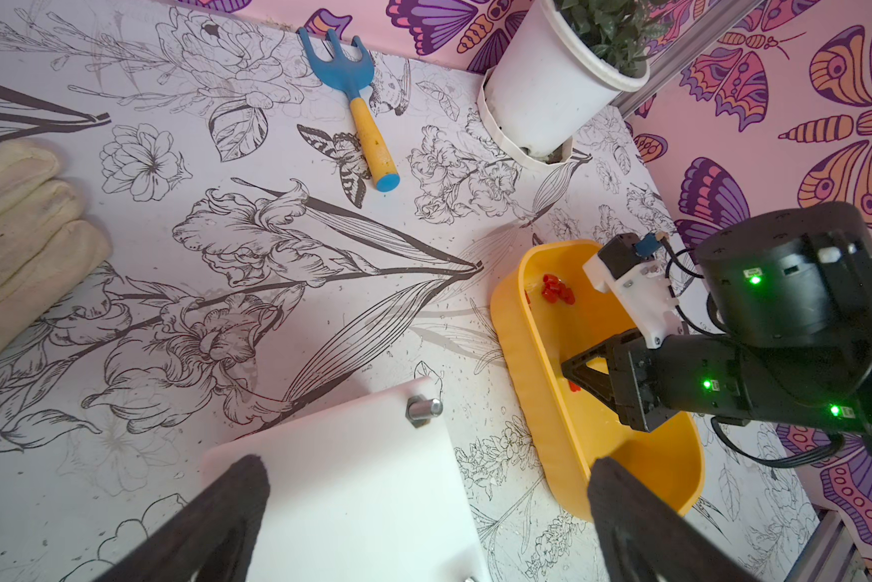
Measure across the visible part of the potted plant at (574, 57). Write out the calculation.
Real size ~ 14.6 cm
Edges: (519, 27), (635, 91)
Size in pixels = sqrt((635 - 519)**2 + (91 - 27)**2) = 132 px
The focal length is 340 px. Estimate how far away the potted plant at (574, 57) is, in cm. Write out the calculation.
Distance from the camera = focal length * real size / size in pixels = 340 * 14.6 / 132 = 37.6 cm
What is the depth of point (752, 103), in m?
0.549
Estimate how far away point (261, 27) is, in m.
0.354
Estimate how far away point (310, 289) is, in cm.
28.1
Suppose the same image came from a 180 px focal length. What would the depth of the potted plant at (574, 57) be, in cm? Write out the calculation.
Distance from the camera = focal length * real size / size in pixels = 180 * 14.6 / 132 = 19.9 cm
